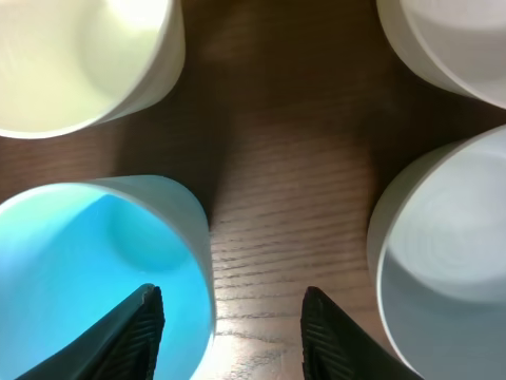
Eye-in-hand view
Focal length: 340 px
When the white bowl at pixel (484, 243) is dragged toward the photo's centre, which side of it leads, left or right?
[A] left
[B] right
A

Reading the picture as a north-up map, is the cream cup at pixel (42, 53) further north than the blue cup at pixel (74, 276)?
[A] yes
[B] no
A

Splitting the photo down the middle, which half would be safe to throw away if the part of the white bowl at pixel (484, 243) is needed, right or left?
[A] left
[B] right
A

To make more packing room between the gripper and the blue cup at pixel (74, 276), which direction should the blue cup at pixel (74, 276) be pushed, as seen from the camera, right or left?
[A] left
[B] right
A

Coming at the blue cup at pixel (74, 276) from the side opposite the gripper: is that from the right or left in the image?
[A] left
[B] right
A

